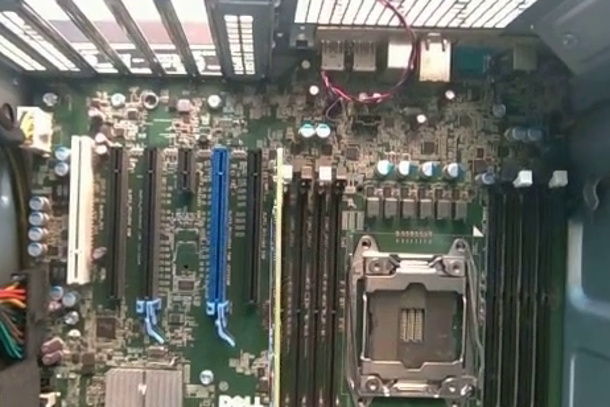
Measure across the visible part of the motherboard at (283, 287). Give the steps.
Actual size ~ 30.9 cm
Opposite edges: (52, 282), (562, 295)
Apparent size = sqrt((562 - 52)**2 + (295 - 282)**2) = 510 px
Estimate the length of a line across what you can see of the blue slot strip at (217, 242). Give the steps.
Actual size ~ 11.1 cm
Opposite edges: (216, 148), (220, 338)
Apparent size = sqrt((220 - 216)**2 + (338 - 148)**2) = 190 px
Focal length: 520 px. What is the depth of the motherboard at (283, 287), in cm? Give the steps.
Depth = focal length * actual size / apparent size = 520 * 30.9 / 510 = 31.5 cm
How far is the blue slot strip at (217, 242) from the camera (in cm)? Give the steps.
Depth = focal length * actual size / apparent size = 520 * 11.1 / 190 = 30.4 cm
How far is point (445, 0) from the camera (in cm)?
24.7
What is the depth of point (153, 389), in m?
0.309
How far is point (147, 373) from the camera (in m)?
0.310
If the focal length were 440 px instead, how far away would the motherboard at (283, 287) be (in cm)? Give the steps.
Depth = focal length * actual size / apparent size = 440 * 30.9 / 510 = 26.7 cm
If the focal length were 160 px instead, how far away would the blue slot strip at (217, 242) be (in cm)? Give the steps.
Depth = focal length * actual size / apparent size = 160 * 11.1 / 190 = 9.3 cm
